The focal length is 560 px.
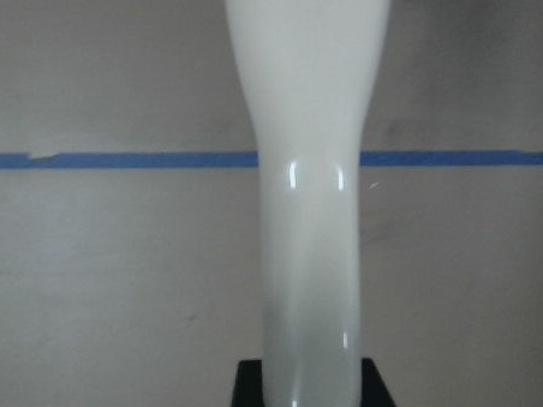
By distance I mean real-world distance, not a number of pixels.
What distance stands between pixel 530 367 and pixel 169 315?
0.862ft

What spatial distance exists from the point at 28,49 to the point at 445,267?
0.296m

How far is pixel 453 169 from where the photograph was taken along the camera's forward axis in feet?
1.170

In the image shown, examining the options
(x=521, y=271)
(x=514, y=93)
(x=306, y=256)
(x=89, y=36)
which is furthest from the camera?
(x=521, y=271)

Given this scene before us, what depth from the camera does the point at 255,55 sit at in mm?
130

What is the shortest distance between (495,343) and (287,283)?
32.1 centimetres

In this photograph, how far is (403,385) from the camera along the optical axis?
1.332 feet

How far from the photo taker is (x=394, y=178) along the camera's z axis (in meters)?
0.356

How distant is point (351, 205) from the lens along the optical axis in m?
0.133

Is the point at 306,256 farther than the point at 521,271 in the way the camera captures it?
No

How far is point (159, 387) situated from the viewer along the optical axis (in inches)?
15.52

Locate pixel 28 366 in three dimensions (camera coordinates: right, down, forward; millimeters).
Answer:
(-167, 112, 383)

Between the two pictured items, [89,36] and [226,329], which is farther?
[226,329]

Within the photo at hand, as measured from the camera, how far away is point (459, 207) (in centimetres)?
36.5

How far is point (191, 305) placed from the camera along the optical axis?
0.376 metres

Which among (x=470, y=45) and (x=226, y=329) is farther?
(x=226, y=329)

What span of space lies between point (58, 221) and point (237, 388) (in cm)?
24.8

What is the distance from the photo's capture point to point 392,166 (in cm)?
35.4

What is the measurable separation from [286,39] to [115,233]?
259 mm

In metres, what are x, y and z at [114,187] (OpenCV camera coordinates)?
(-0.098, -0.010, 0.347)

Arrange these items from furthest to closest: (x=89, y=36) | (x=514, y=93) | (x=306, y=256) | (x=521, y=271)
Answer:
1. (x=521, y=271)
2. (x=514, y=93)
3. (x=89, y=36)
4. (x=306, y=256)

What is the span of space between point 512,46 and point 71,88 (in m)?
0.266

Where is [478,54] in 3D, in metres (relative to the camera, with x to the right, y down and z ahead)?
(0.125, -0.090, 0.335)
